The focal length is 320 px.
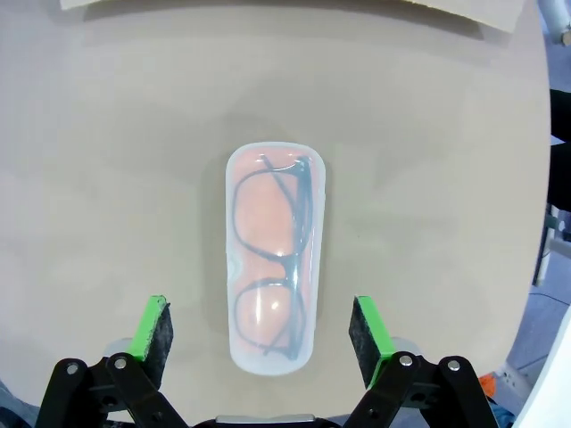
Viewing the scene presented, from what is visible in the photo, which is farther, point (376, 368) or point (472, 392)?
point (376, 368)

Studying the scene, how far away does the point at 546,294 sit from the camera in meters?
1.384

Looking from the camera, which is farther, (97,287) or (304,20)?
(97,287)

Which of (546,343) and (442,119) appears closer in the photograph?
(442,119)

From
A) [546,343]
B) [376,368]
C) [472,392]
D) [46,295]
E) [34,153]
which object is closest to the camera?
[472,392]

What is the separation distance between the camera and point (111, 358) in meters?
0.087

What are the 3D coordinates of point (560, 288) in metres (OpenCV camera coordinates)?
(1.642, 0.407, 1.393)

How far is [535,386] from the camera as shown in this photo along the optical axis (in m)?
0.356

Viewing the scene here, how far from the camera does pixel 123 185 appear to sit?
0.201 metres

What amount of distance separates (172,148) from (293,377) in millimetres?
208

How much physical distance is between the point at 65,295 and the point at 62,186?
0.294 feet

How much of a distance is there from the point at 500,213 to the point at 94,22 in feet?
1.172

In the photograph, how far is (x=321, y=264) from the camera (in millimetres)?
231

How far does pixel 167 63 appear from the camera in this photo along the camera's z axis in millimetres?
184

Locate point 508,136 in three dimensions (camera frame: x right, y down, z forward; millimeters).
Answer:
(190, -71, 224)

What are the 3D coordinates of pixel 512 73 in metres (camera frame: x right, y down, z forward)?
(0.197, -0.128, 0.210)

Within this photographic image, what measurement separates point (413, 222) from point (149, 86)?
211 millimetres

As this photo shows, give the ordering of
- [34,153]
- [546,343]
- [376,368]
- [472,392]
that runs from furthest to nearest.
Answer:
[546,343] > [34,153] > [376,368] > [472,392]

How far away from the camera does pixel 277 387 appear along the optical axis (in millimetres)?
257

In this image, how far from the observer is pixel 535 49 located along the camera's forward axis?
0.675ft

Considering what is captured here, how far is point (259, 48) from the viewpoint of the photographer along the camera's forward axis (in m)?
0.189

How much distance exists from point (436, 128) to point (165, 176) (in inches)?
7.71

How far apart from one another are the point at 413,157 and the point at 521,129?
121mm
